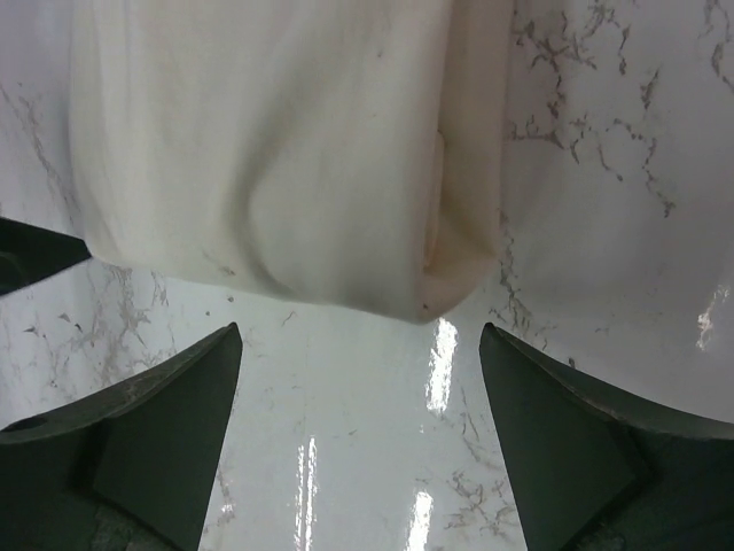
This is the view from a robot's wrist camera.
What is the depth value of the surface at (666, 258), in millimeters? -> 132 mm
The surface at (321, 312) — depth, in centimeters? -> 20.7 cm
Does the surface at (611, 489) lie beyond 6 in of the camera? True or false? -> false
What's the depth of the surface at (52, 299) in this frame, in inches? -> 13.8 in
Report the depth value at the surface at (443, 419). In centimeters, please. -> 18.4 cm
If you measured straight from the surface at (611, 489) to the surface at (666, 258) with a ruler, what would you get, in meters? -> 0.087 m
